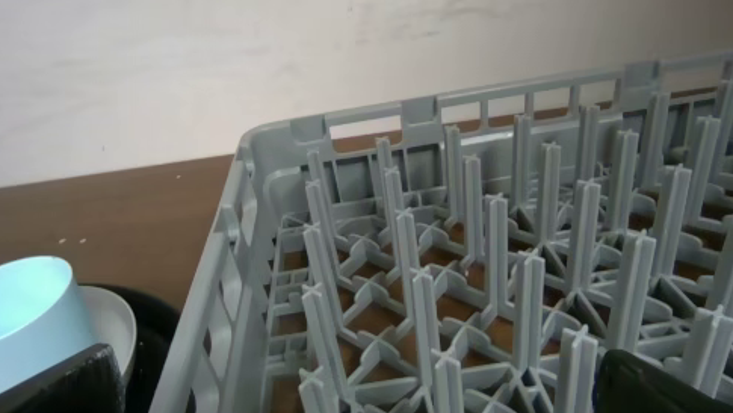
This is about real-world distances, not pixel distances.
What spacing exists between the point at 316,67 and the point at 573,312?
40.8 cm

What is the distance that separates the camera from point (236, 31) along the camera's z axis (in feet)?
1.832

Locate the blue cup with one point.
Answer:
(0, 322)

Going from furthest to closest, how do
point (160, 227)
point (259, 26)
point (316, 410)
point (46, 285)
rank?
point (259, 26), point (160, 227), point (46, 285), point (316, 410)

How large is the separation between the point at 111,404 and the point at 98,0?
57.7 cm

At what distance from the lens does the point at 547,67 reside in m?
0.594

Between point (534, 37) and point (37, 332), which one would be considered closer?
point (37, 332)

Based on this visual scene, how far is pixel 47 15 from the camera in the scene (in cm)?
54.0

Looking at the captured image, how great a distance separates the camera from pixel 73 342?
27.7 centimetres

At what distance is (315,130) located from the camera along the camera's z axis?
0.909ft

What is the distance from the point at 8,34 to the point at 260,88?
29.8cm

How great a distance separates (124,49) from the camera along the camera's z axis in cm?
56.3

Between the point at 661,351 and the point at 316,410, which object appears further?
the point at 661,351

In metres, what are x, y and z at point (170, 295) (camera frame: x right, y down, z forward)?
(-0.161, 0.073, 0.398)

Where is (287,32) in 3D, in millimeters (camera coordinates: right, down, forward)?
(-92, -202, 562)

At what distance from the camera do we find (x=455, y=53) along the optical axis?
1.910 ft

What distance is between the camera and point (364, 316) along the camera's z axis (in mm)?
333

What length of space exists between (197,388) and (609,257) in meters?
0.278
